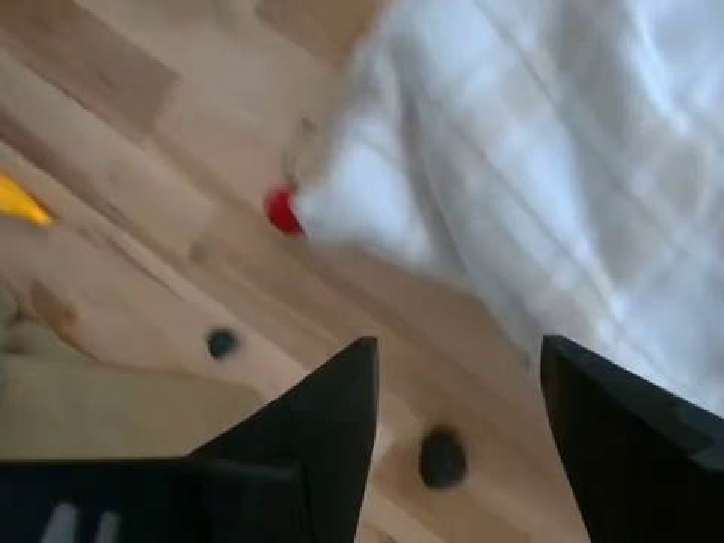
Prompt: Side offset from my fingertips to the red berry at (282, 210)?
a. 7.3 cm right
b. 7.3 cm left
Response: b

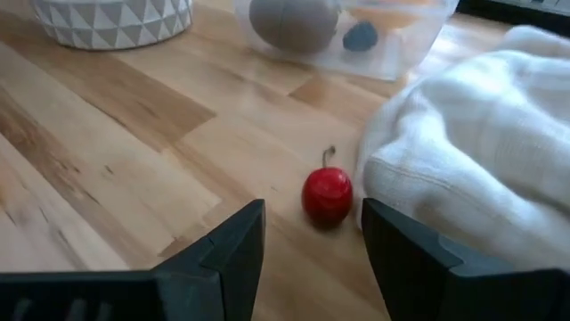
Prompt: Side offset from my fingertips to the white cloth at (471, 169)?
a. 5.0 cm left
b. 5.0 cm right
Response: b

